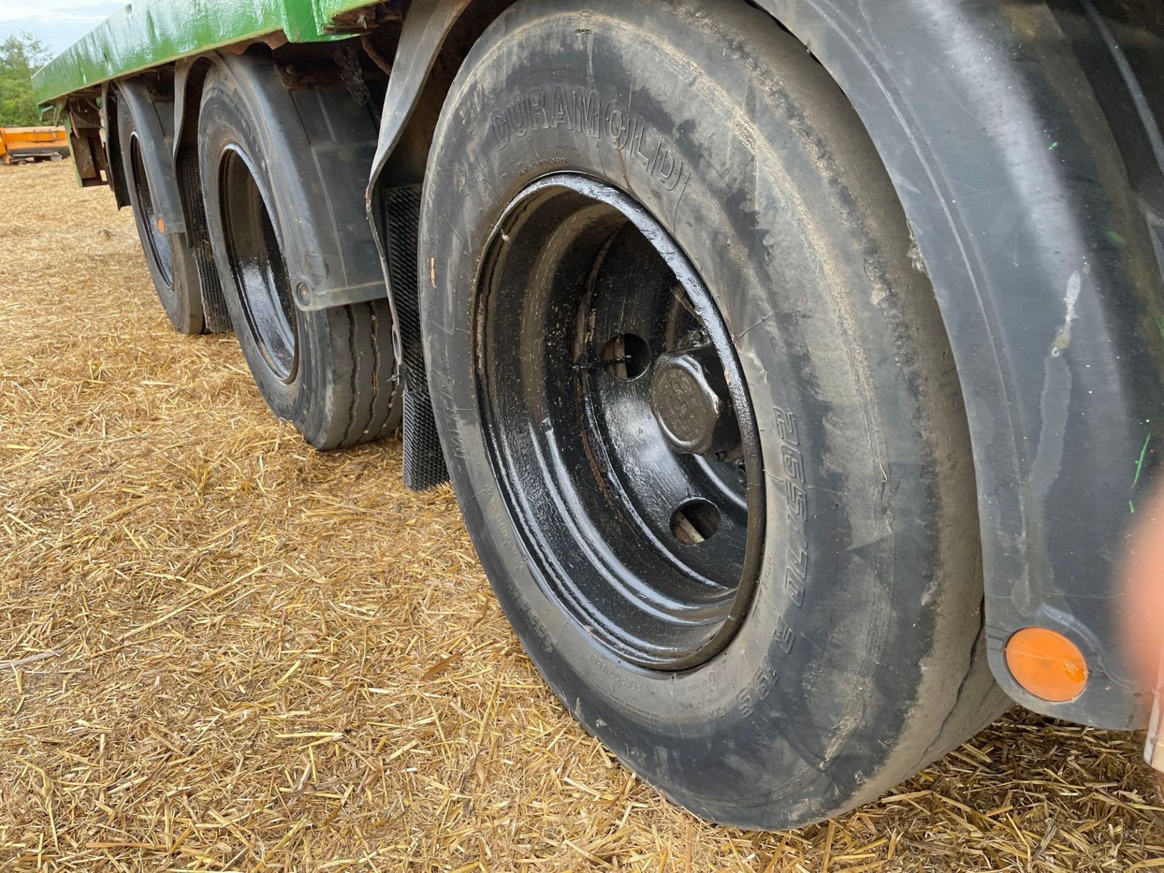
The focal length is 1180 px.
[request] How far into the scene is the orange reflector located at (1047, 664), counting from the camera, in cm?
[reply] Around 98.3 cm
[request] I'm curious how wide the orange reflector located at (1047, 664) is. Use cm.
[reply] Around 7.4 cm
